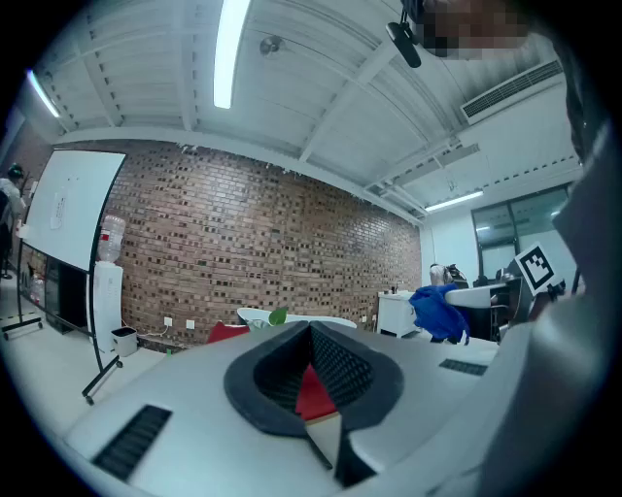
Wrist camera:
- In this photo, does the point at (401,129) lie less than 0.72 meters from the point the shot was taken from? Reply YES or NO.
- NO
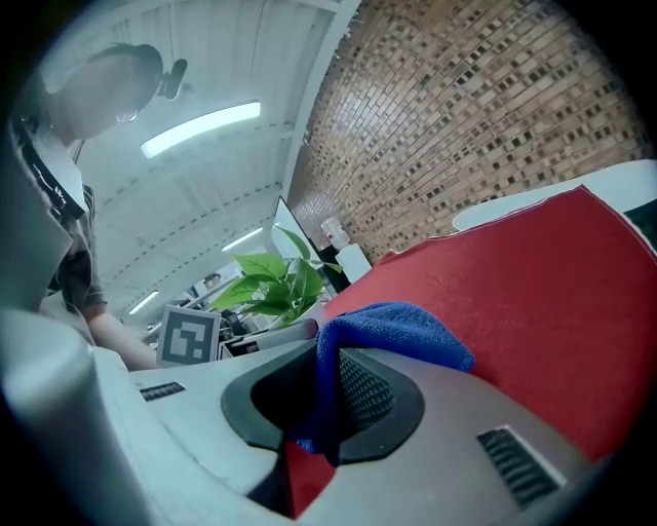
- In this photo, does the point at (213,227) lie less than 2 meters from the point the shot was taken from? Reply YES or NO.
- NO
